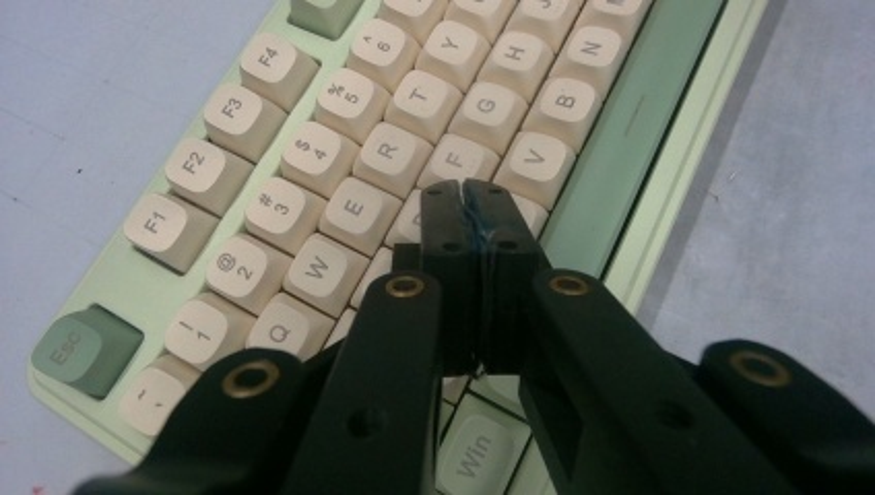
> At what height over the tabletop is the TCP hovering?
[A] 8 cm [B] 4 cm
B
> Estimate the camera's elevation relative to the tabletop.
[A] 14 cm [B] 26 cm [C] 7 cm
A
